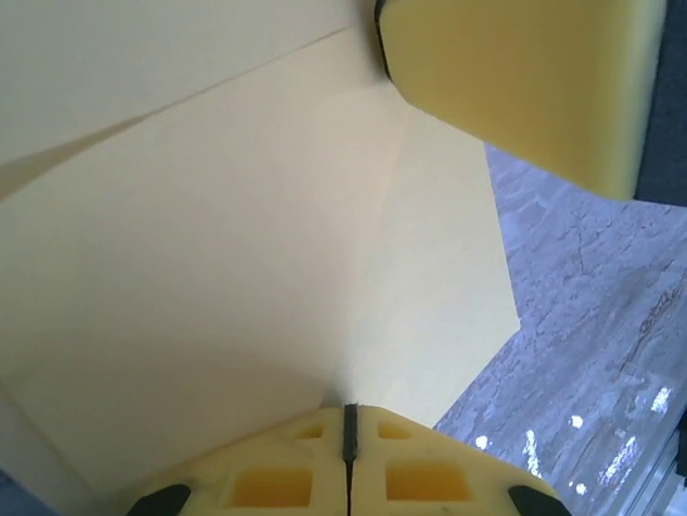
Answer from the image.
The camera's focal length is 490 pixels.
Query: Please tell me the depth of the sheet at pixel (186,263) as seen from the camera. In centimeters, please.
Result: 6.7
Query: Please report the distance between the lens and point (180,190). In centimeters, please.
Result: 6.4
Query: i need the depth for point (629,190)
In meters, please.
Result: 0.062
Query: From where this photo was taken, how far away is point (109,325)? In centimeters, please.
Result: 6.2
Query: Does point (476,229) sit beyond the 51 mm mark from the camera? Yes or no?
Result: yes
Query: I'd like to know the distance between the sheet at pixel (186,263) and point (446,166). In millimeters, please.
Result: 55
